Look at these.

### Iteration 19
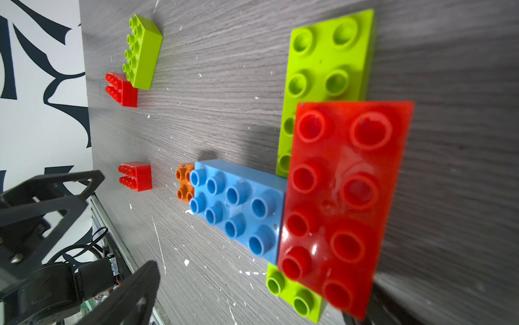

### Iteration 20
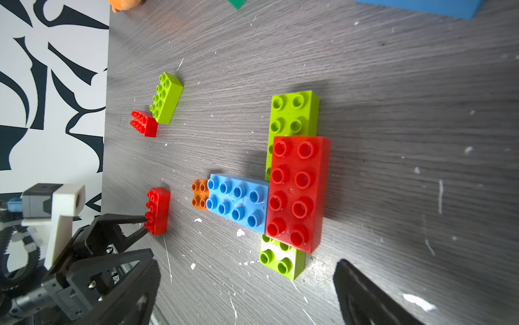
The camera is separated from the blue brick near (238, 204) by 14.5 cm.
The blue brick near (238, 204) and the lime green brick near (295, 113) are 7.8 cm apart.
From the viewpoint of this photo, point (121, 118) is 47.9 cm away.
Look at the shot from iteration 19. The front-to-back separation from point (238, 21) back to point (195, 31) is 3.1 cm.
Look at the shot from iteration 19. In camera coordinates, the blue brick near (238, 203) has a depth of 8.7 cm.
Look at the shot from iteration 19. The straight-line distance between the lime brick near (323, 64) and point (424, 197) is 6.5 cm.
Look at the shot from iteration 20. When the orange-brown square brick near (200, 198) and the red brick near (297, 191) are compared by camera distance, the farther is the orange-brown square brick.
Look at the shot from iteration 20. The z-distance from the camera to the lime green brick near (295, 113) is 13.1 cm.
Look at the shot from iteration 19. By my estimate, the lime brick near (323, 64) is 7.6 cm from the camera.
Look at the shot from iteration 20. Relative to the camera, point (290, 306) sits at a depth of 15.5 cm.
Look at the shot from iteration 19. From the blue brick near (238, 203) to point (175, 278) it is 22.2 cm.
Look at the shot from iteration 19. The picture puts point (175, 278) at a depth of 23.8 cm.
